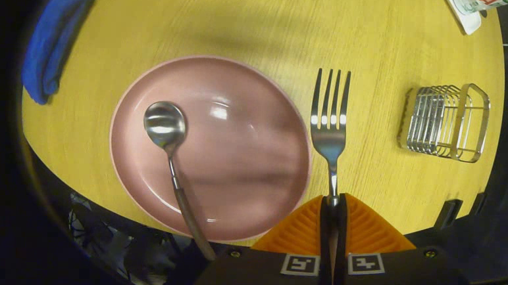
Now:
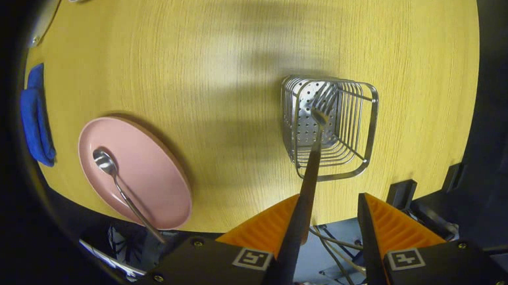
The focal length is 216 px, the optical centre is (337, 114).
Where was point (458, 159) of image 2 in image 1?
[483, 189]
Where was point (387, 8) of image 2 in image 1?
[462, 56]
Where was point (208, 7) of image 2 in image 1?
[363, 10]
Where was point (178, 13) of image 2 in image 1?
[336, 2]
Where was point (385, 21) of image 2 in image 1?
[461, 65]
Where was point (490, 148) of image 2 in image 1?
[493, 191]
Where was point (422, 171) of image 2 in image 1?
[463, 194]
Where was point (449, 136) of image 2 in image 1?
[481, 167]
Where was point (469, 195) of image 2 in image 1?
[468, 237]
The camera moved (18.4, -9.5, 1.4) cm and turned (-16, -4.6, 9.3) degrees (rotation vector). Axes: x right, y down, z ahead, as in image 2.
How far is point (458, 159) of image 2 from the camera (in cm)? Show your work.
In image 1: (483, 189)
Lens distortion: too large to triangulate
Estimated depth ≈ 49.3 cm
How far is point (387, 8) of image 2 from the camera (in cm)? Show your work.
In image 1: (462, 56)
Lens distortion: too large to triangulate
Estimated depth ≈ 30.0 cm
